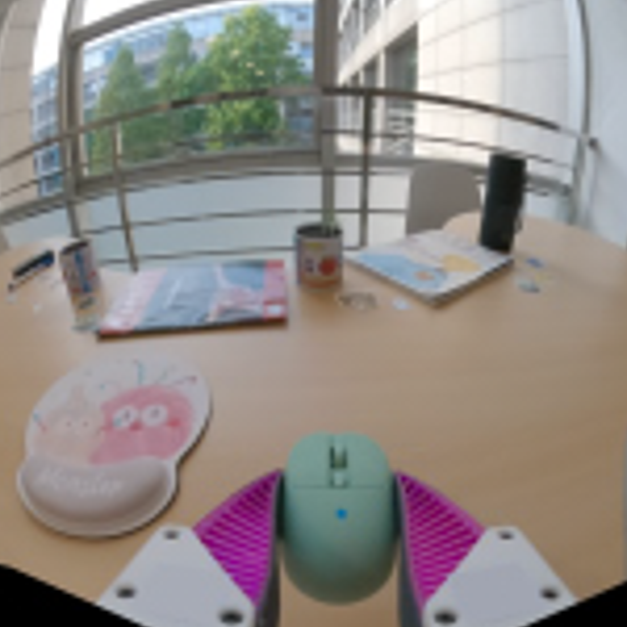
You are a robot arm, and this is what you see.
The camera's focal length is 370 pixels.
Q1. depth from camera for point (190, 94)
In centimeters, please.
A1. 153.7 cm.

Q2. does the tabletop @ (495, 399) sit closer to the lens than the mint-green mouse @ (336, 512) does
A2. Nope.

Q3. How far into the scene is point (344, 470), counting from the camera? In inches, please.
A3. 5.0 in.

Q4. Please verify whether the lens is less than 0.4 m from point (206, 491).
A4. Yep.

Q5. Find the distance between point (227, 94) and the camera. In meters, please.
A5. 1.536 m.

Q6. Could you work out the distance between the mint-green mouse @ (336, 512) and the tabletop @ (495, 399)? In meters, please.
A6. 0.297 m.

